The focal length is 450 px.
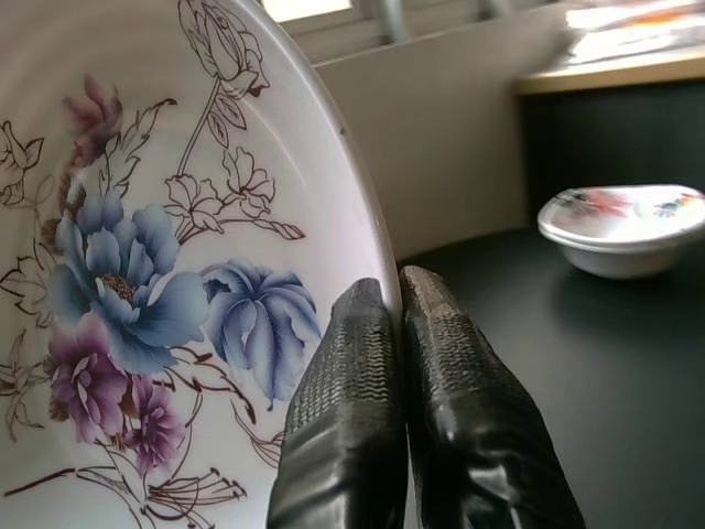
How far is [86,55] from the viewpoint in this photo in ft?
0.425

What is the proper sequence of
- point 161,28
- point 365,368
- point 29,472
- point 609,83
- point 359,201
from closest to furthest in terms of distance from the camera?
point 365,368 → point 359,201 → point 161,28 → point 29,472 → point 609,83

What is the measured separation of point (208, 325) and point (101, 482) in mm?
70

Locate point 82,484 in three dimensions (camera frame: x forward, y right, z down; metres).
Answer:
(0.149, -0.091, 0.075)

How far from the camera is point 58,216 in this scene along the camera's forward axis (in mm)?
148

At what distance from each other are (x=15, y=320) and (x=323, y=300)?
0.118 m

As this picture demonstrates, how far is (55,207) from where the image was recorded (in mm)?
147

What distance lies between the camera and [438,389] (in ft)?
0.201

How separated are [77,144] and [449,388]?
140 mm

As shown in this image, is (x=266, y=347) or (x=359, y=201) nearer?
(x=359, y=201)

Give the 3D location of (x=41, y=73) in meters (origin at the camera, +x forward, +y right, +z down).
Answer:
(0.133, -0.093, -0.055)

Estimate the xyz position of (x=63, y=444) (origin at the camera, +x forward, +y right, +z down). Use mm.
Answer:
(153, -99, 64)

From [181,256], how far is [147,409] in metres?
0.053

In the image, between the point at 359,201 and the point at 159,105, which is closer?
the point at 359,201

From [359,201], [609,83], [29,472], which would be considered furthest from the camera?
[609,83]

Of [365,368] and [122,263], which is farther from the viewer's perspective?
[122,263]

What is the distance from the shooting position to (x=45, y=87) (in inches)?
5.32

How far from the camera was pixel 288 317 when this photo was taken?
0.119 metres

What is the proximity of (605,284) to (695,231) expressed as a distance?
8.4 centimetres

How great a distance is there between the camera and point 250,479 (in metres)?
0.128

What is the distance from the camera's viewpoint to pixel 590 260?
1.402ft

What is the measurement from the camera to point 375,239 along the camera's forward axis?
0.084m

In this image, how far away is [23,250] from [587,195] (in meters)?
0.504
